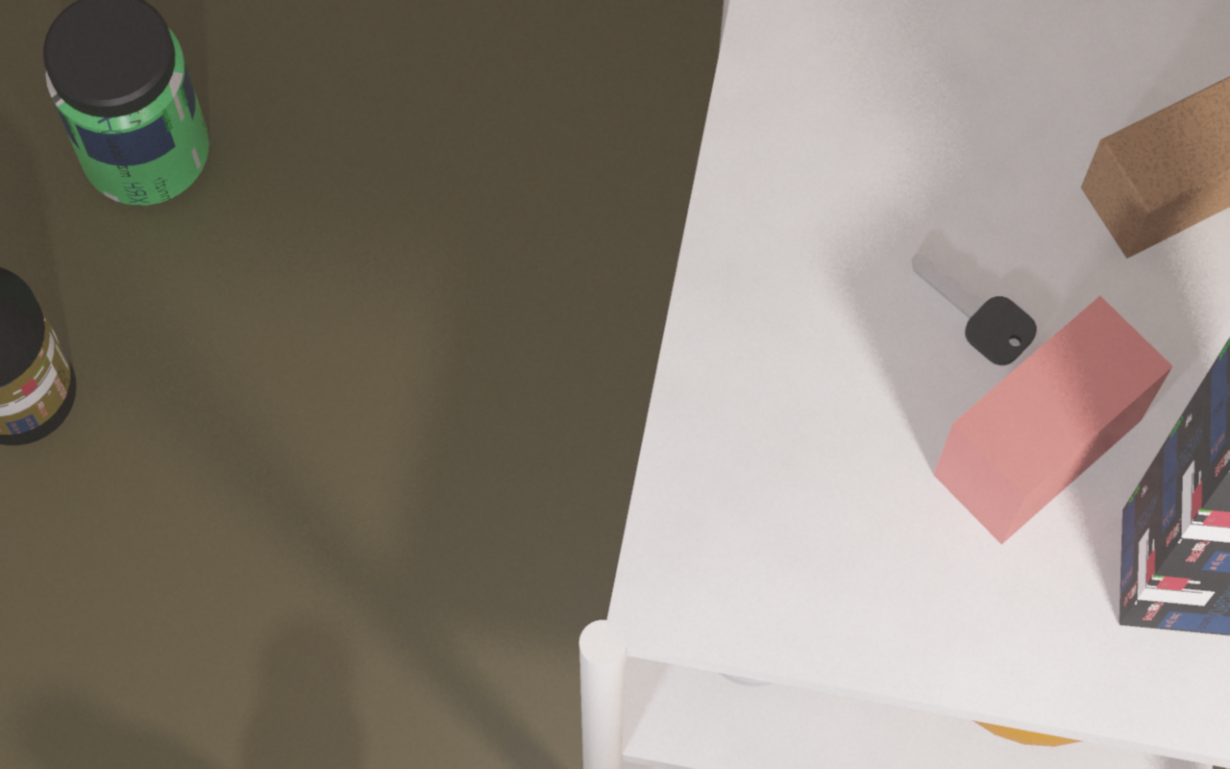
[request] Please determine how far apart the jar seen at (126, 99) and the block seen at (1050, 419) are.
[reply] Around 49.0 cm.
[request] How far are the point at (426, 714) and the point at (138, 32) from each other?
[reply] Around 31.9 cm.
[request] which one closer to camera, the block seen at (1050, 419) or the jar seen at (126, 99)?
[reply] The block.
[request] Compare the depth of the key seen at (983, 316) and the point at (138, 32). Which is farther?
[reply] The point at (138, 32).
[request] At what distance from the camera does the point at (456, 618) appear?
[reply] Around 112.6 cm.
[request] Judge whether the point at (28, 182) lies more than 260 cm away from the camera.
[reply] No.
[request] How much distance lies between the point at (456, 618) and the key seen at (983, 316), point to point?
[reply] Around 37.0 cm.
